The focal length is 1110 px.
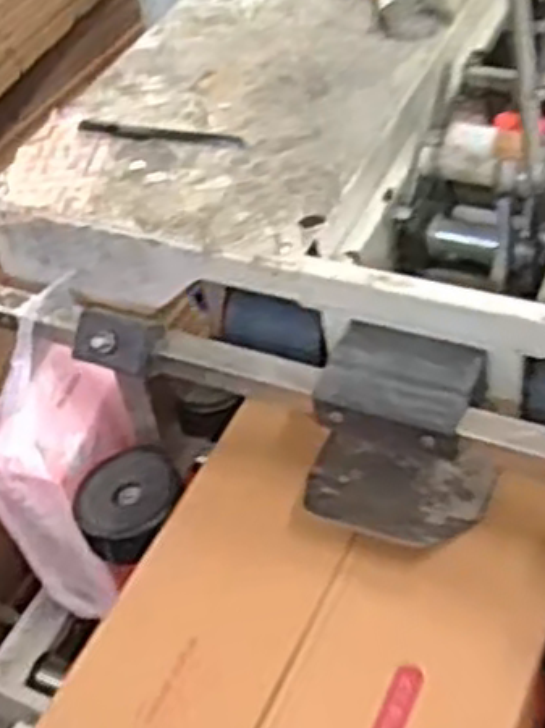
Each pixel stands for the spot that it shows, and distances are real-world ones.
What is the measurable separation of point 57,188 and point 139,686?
34.5 centimetres

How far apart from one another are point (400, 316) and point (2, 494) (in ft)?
1.088

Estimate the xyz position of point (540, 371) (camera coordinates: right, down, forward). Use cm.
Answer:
(17.0, 0.5, 69.5)

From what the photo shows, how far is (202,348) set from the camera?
0.735 meters

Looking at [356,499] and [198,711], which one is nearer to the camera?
[198,711]

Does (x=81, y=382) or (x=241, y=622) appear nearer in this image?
(x=241, y=622)

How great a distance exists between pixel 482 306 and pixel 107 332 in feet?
0.803

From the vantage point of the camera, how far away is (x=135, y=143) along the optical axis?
32.71 inches

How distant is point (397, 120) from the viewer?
31.84 inches

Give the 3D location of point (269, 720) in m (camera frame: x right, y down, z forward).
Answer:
(-0.001, 0.197, 0.641)

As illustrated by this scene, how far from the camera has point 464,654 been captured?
0.653 meters

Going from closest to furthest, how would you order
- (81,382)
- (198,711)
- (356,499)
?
(198,711)
(356,499)
(81,382)

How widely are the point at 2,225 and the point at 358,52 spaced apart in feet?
1.024

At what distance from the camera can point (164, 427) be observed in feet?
2.693

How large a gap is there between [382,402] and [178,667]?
0.646ft

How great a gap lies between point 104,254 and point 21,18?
36.6 centimetres

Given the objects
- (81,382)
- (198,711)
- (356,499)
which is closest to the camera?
(198,711)

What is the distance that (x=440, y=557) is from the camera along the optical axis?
68.1cm

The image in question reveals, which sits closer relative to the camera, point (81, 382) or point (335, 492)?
point (335, 492)

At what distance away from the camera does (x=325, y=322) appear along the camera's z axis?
0.736 m

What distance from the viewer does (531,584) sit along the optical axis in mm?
680

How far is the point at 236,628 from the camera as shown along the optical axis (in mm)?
687

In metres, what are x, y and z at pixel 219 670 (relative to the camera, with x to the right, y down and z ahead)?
(-0.030, 0.177, 0.670)
